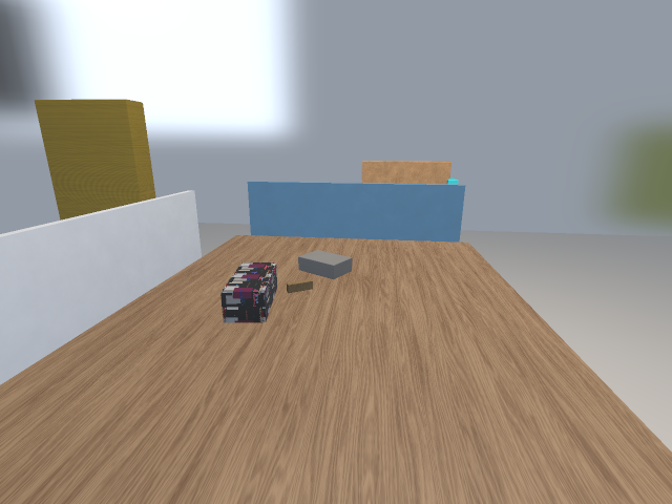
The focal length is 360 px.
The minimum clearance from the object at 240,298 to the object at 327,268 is 11.8 centimeters.
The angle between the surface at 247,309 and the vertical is 0°.
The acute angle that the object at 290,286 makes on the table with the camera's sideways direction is 25°.
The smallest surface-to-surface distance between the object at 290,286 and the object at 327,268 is 6.9 centimeters.
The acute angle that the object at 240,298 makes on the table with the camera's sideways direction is 88°.
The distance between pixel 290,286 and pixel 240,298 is 15.6 centimeters.
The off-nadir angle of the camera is 73°.
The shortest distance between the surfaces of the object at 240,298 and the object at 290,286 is 2.3 centimeters.
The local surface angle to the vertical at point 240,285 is 90°.
